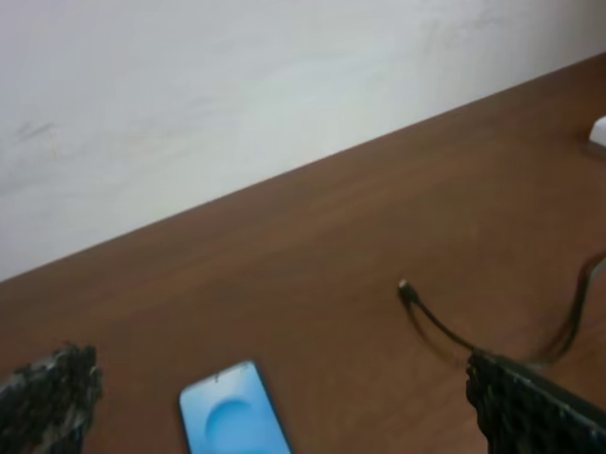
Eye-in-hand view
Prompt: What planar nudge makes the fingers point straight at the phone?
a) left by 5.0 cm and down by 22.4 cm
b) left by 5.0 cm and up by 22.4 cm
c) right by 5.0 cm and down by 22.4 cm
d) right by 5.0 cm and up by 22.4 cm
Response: a) left by 5.0 cm and down by 22.4 cm

